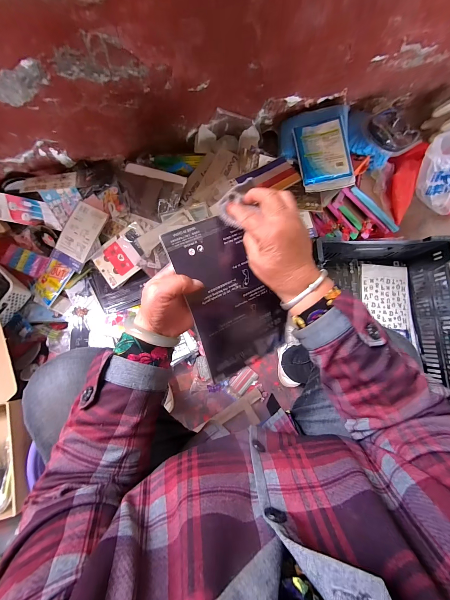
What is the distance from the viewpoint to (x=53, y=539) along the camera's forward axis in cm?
20.0

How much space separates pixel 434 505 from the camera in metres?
0.183

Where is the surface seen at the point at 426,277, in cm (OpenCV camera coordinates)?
(64.6, -7.3, 77.6)

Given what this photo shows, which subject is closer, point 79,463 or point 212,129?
point 79,463

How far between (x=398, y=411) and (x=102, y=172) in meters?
0.908

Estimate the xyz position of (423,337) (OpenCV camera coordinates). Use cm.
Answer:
(65.1, 12.4, 79.4)

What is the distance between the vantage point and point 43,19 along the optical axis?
439 mm

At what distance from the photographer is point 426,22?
66.5cm

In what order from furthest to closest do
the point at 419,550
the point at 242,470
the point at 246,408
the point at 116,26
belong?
the point at 246,408, the point at 116,26, the point at 242,470, the point at 419,550

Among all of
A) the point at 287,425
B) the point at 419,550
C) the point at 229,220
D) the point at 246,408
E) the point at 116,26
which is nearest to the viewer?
the point at 419,550

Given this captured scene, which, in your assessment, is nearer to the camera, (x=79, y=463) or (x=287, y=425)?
(x=79, y=463)

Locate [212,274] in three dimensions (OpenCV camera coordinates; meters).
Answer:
(-0.020, -0.042, 0.396)

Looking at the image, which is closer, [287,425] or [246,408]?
[287,425]

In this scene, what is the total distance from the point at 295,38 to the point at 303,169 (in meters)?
0.293

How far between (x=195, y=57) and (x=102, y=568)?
2.775ft

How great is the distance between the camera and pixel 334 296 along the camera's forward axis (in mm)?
273

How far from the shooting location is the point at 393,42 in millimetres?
687

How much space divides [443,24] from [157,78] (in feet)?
2.707

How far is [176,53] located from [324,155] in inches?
18.54

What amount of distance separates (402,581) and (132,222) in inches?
32.21

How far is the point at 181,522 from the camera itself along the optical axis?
7.90 inches

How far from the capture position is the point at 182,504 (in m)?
0.216

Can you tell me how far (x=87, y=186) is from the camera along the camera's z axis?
2.395ft
